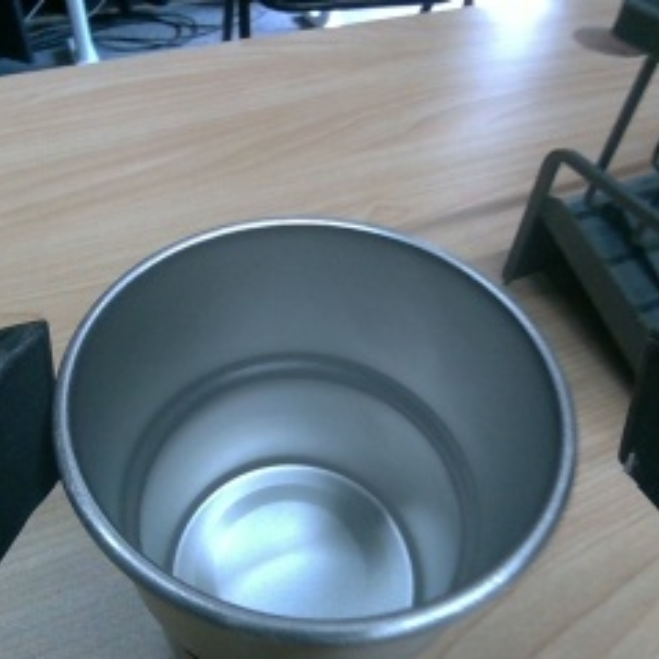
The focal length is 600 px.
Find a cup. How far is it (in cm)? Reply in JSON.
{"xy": [317, 432], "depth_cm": 14.7}
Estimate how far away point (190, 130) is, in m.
0.301
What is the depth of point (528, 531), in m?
0.076
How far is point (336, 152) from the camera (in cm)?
29.2
